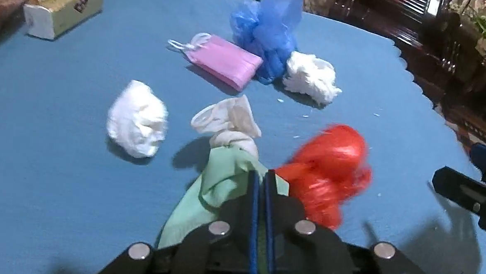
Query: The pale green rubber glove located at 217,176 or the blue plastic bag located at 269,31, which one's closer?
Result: The nearer one is the pale green rubber glove.
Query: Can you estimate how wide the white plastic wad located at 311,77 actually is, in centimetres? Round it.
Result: About 7 centimetres across.
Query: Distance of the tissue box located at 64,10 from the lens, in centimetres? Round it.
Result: That's 26 centimetres.
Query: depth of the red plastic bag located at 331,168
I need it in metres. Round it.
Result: Close to 0.16 metres.
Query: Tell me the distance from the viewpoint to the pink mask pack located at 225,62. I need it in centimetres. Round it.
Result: 25 centimetres.
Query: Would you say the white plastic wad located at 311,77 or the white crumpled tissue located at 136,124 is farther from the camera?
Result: Farther: the white plastic wad
